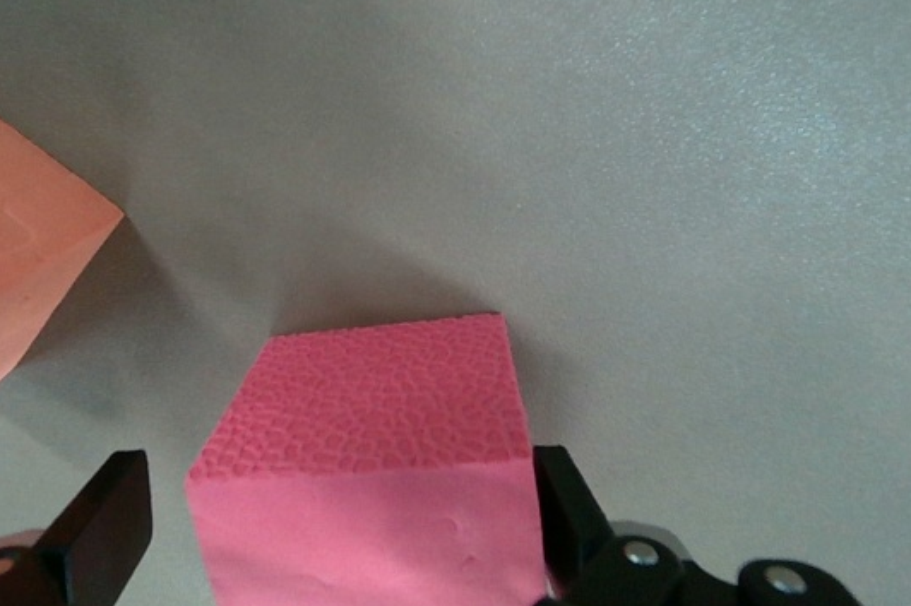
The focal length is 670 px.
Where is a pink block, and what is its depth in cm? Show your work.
Position in the image: (363, 487)
Endpoints: (190, 504), (532, 466)
Size in pixels = √((532 - 190)² + (504 - 466)²) = 344 px
Actual size ≈ 6.0 cm
Depth = focal length · actual size / size in pixels = 670 · 6.0 / 344 = 11.7 cm
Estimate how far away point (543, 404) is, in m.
0.165
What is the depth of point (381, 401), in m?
0.130
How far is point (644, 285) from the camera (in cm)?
15.5
